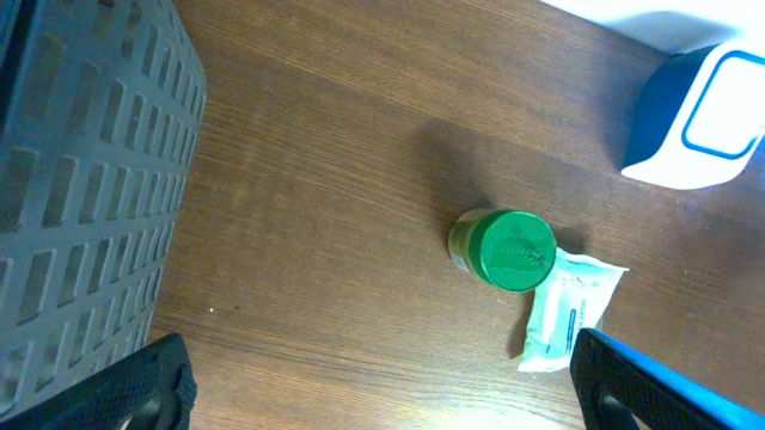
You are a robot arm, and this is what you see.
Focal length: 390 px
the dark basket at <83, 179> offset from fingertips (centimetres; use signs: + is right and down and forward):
-12.6, -1.5, +8.0
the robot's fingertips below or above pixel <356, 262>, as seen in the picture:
below
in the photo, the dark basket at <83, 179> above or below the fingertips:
above
